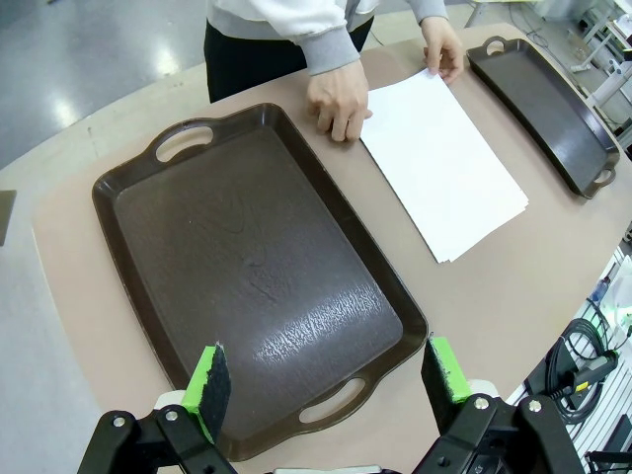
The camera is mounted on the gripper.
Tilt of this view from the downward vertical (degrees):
22
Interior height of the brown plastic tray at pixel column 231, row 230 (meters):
0.020
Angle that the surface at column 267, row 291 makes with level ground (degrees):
1
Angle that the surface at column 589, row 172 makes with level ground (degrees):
1
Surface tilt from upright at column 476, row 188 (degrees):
90
